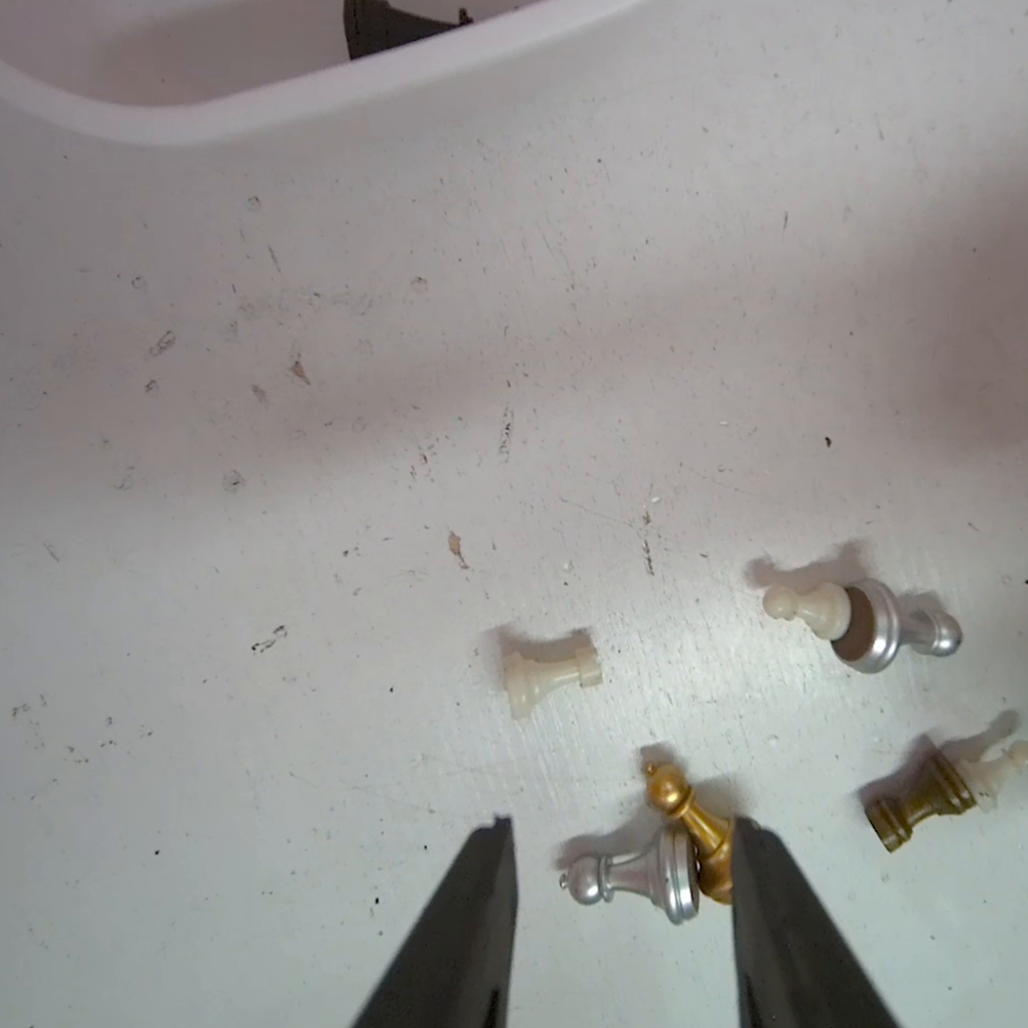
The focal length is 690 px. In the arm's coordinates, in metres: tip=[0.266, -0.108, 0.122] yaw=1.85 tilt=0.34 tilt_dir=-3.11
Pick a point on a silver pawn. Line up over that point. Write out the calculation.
Silver pawn: pixel (658, 871)
Going straight down, the gripper lands at: (584, 605)
Gap right in the image ≈ 0.021 m
Gap up in the image ≈ -0.073 m
Image right, in the arm's axes = (cos(yaw), sin(yaw)) = (cos(1.85), sin(1.85)) = (-0.276, 0.961)
Image up, in the arm's axes = (-sin(yaw), cos(yaw)) = (-0.961, -0.276)
Move = gap right × image right + gap up × image up = 0.021 × (-0.276, 0.961) + (-0.073) × (-0.961, -0.276) = (0.064, 0.040) m
Goal = tip + move = (0.266, -0.108) + (0.064, 0.040) = (0.330, -0.068) m
Distance to move = √(0.064² + 0.040²) = 0.075 m
Lined up to begin with (within 0.02 m)? 0.075 ≥ 0.02, so no
